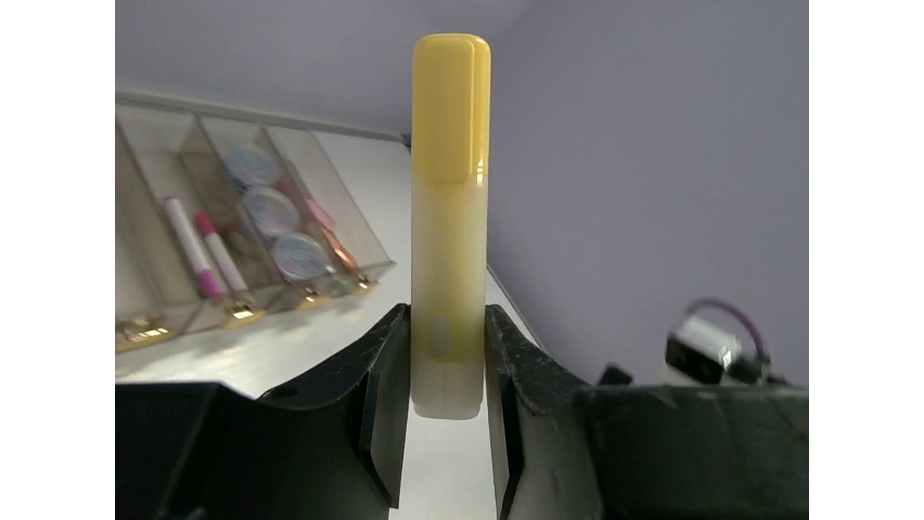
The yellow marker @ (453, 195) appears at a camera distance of 12.6 centimeters.
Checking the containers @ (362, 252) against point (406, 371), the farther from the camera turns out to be the containers @ (362, 252).
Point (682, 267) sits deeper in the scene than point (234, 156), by 25.6 centimeters.
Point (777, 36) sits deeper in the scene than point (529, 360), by 52.1 centimeters.
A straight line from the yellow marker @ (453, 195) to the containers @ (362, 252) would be 45.2 centimeters long.
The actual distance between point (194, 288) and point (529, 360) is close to 41.3 centimeters.
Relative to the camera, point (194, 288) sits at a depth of 40.2 centimeters.
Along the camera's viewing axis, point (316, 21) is 56.4 centimeters out.
